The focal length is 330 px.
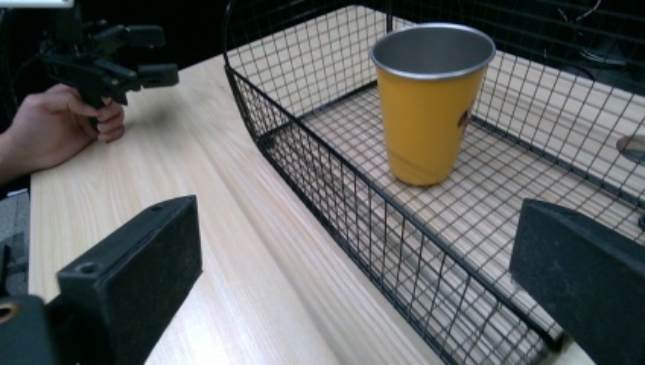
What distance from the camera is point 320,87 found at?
45.4 centimetres

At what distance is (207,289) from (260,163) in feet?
0.483

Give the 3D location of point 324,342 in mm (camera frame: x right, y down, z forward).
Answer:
(2, 107, 220)

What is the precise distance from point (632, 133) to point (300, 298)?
0.344 m

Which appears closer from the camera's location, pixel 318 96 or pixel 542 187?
pixel 542 187

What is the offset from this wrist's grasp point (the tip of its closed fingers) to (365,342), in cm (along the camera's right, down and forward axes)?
(2.0, 9.9, 10.4)

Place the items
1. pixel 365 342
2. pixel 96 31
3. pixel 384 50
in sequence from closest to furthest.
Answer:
pixel 365 342 < pixel 384 50 < pixel 96 31

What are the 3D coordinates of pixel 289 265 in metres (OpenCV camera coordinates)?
(-0.026, 0.067, 0.266)

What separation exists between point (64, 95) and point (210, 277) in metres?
0.287

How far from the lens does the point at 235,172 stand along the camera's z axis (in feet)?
1.168

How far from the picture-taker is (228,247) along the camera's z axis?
0.941 ft

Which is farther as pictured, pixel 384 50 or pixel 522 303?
pixel 384 50

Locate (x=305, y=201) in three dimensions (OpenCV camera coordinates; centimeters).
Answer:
(-1.6, 1.8, 30.4)

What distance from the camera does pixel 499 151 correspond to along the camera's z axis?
1.045 ft

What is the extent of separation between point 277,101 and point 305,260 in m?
0.255

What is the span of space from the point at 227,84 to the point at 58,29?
209 mm

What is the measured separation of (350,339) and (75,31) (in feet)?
1.325

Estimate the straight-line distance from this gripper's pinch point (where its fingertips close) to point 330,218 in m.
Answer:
0.166

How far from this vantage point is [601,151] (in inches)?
11.95

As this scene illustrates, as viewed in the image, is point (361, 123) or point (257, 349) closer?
point (257, 349)

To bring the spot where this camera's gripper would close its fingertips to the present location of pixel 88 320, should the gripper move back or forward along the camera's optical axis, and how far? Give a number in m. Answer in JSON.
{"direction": "back", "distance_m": 0.057}

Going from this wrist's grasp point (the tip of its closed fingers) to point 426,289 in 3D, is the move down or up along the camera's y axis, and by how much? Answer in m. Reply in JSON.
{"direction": "down", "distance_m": 0.069}

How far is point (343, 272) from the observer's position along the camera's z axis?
254 mm

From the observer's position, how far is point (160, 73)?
370mm

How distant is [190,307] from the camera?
0.251 meters

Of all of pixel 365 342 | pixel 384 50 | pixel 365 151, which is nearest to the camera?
pixel 365 342

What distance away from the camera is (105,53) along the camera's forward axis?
392 millimetres
